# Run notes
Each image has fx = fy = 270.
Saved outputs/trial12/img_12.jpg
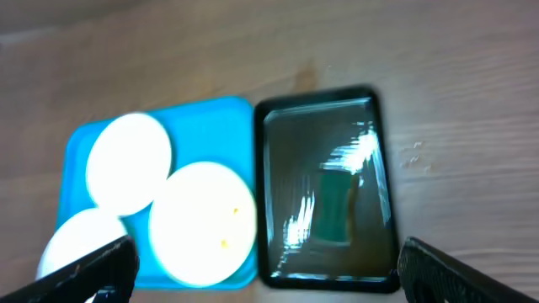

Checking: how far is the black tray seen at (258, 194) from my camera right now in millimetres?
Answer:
426
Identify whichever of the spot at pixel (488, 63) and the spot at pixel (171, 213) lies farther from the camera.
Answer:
spot at pixel (171, 213)
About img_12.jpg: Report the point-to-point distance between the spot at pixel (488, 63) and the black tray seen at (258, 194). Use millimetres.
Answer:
371
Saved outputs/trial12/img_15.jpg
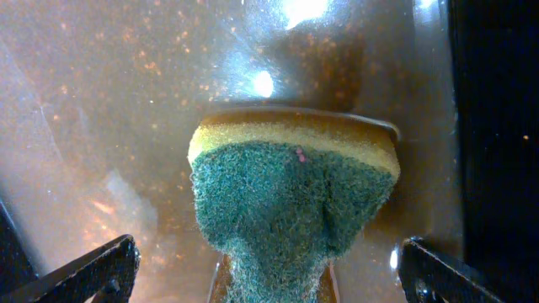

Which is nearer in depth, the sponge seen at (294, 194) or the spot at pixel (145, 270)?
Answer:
sponge seen at (294, 194)
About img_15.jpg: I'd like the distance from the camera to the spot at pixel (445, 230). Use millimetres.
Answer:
90
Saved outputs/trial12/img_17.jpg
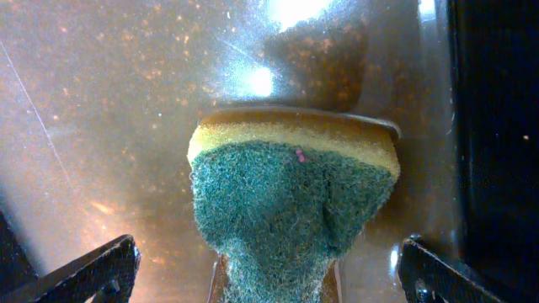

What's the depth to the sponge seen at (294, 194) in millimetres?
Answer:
75
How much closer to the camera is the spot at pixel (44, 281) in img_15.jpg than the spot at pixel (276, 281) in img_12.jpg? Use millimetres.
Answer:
333
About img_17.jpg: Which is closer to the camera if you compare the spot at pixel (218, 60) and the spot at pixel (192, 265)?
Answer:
spot at pixel (218, 60)
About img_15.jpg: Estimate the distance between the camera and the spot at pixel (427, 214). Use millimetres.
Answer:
89
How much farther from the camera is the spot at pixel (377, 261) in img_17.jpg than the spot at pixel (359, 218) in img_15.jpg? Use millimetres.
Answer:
21
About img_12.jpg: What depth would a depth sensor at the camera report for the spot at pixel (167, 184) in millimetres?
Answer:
470
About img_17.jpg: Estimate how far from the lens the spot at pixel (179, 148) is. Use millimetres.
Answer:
94
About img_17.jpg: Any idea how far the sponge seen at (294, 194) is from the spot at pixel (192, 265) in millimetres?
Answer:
62
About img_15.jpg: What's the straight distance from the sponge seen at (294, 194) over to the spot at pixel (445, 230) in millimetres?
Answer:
55
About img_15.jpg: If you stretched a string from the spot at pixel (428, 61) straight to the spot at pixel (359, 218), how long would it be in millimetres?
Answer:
48
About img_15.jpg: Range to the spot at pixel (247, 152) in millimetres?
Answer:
75
